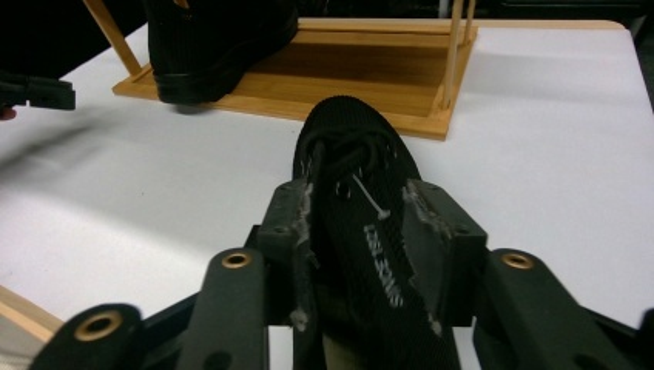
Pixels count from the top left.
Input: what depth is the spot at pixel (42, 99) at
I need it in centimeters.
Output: About 36.5 cm.
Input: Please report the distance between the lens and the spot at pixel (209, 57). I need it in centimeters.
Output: About 38.7 cm.
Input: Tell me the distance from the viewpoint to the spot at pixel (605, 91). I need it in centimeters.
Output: About 32.2 cm.
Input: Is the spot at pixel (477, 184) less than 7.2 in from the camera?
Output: No.
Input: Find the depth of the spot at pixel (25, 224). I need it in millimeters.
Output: About 321 mm.
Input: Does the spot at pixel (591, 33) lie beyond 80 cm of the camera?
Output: No.
